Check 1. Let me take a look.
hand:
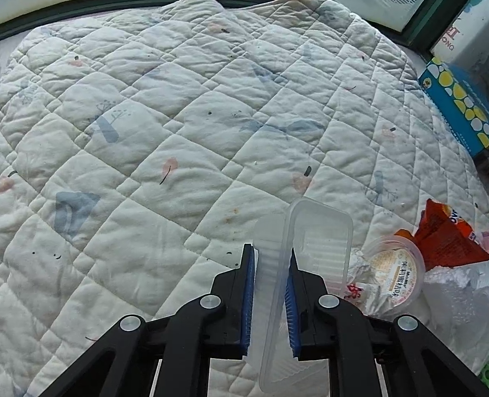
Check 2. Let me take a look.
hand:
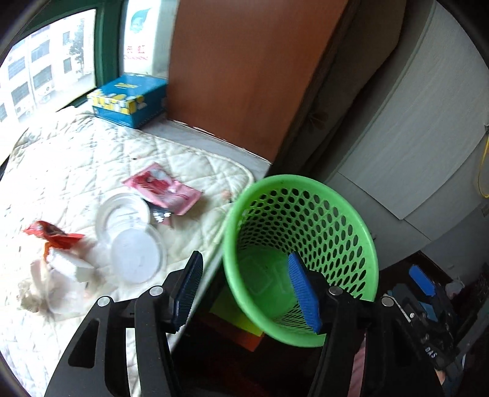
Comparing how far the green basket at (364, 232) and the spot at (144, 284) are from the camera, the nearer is the spot at (144, 284).
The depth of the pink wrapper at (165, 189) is 28.9 centimetres.
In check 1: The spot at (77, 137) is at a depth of 21.4 centimetres.
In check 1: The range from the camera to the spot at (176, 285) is 18.4 centimetres.
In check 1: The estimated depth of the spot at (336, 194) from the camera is 25.2 centimetres.
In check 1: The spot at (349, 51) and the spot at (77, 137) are 45.9 centimetres apart.
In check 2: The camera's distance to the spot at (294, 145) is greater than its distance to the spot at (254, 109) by 35.9 centimetres.
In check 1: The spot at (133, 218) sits 19.8 centimetres from the camera.
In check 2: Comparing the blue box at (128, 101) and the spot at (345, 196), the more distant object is the spot at (345, 196).
